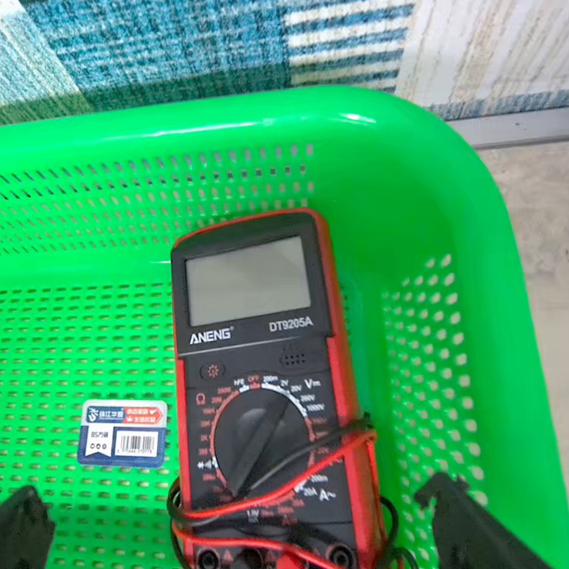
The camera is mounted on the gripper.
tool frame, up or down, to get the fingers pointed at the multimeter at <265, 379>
down
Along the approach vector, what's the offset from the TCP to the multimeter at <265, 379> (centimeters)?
9
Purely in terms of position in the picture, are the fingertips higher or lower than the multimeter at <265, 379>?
lower
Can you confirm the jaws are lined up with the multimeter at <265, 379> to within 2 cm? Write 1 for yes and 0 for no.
0
